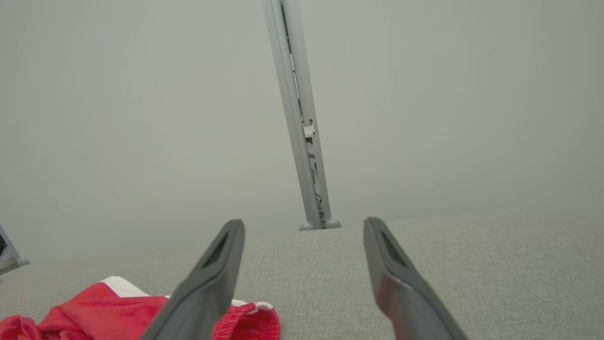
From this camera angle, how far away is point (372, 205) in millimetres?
726

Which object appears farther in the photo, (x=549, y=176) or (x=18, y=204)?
(x=18, y=204)

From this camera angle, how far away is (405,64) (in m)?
0.629

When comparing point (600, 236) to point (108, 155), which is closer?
point (600, 236)

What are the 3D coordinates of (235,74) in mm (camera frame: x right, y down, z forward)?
(-146, -209, 669)

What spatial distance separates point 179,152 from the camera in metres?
0.732

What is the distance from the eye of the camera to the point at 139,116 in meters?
0.715

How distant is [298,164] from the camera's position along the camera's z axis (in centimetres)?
71.4

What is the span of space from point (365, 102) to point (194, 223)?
535 mm

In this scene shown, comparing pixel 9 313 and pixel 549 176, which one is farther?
pixel 549 176

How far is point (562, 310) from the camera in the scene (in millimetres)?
236

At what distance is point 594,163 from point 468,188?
0.878 ft

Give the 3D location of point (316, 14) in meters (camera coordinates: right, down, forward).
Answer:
(0.028, -0.312, 0.625)

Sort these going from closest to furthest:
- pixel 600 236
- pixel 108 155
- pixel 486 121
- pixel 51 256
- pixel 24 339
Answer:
1. pixel 24 339
2. pixel 600 236
3. pixel 486 121
4. pixel 108 155
5. pixel 51 256

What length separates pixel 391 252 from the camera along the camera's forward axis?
89 millimetres

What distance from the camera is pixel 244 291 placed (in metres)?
0.325

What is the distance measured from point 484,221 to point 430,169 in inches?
11.14

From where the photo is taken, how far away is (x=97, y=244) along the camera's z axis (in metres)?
0.835

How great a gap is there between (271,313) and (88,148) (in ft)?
2.430

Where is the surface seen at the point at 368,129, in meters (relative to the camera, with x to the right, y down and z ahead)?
(0.150, -0.090, 0.676)

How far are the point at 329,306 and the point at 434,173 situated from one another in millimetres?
507

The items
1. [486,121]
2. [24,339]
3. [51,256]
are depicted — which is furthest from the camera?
[51,256]

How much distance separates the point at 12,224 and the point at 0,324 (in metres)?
0.824
